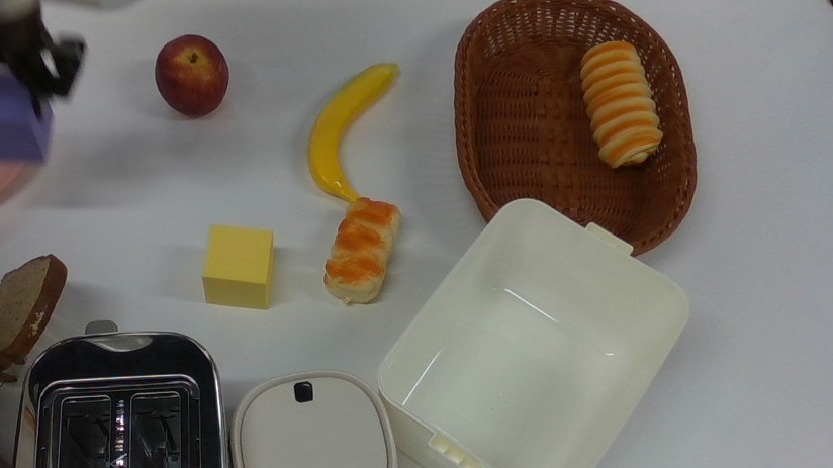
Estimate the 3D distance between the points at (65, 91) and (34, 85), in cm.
2.5
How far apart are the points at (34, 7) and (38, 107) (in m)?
0.137
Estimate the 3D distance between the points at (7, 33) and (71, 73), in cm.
7.8
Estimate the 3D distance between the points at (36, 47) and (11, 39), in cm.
3.9
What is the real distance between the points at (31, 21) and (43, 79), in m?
0.098
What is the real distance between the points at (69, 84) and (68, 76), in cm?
1.1
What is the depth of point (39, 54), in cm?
72.0
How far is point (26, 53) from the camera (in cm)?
72.0
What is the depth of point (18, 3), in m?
0.634
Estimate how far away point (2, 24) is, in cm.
65.5
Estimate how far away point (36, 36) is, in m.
0.699
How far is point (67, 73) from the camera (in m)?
0.740
